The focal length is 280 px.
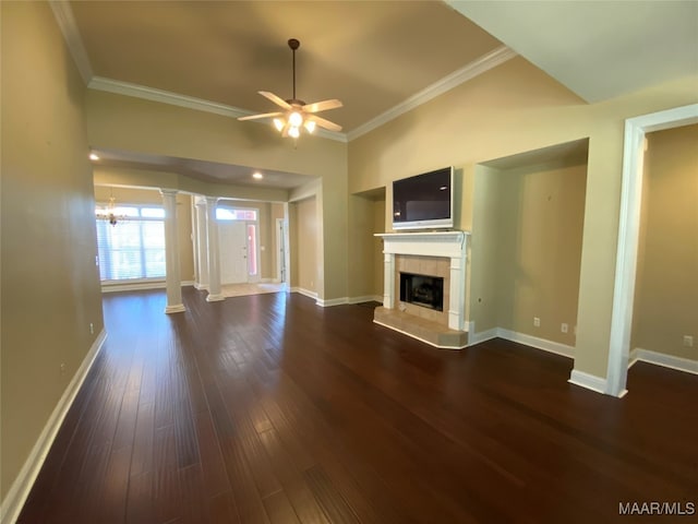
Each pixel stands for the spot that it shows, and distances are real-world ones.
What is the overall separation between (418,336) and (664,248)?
287cm

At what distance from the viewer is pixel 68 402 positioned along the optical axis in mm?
2361

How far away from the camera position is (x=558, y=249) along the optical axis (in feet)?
11.1

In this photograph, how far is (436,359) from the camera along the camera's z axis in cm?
329

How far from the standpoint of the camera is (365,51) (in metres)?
3.13

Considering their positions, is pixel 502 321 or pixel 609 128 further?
pixel 502 321

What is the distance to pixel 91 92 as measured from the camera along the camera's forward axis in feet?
11.8

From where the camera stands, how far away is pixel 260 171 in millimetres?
5156

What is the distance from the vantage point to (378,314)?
4691 mm

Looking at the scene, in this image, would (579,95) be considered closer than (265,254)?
Yes

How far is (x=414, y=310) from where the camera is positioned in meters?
4.49

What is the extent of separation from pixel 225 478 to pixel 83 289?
2.73 meters

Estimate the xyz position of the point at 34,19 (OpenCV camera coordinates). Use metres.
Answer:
(-2.25, -1.74, 2.01)

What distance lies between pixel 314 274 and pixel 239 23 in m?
4.92

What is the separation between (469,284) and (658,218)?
2038 millimetres

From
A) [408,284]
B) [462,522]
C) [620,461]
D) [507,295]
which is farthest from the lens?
[408,284]

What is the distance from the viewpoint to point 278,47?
3037 mm

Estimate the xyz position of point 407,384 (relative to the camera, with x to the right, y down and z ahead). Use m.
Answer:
(0.56, 1.18, 2.71)

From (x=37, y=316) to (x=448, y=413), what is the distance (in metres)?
3.02

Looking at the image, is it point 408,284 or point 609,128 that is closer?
point 609,128

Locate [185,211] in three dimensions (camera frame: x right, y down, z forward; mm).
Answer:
(-5009, -1558, 8641)

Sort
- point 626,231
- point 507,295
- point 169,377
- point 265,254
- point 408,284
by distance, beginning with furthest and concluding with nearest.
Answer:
point 265,254, point 408,284, point 507,295, point 169,377, point 626,231

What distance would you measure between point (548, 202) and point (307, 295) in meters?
5.28
